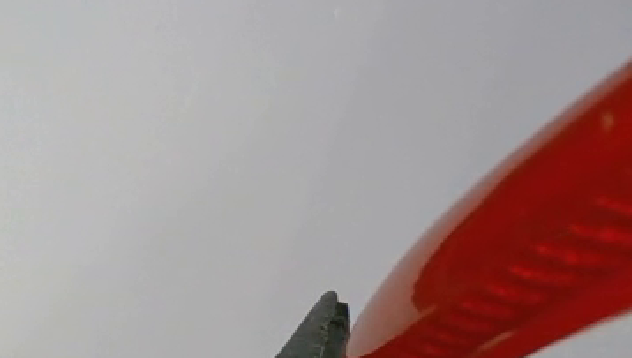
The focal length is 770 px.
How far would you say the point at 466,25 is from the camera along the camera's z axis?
32.58 inches

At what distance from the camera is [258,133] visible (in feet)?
2.57

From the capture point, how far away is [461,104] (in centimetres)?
81.3

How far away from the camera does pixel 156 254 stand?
752 mm

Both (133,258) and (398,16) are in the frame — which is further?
(398,16)

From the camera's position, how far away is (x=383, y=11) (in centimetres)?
81.8

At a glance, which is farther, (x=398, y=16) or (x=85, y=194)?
(x=398, y=16)

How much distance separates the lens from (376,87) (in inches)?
31.66

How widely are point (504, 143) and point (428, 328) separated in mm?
760

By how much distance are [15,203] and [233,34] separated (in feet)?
0.88

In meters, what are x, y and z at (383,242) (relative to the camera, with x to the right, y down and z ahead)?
(0.071, 0.066, 0.780)

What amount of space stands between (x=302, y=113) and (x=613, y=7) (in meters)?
0.38

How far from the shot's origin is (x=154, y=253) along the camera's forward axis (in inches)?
29.61

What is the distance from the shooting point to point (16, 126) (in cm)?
75.6

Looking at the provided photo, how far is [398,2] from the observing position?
2.694 feet

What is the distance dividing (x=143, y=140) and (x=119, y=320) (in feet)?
0.58

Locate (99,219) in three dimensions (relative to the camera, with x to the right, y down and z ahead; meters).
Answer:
(-0.205, 0.040, 0.751)

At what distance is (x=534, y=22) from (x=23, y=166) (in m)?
0.55

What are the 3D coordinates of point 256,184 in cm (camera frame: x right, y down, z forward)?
(-5.7, 0.6, 77.4)

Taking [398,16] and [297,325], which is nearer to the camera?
[297,325]

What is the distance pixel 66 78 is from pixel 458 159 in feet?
1.31
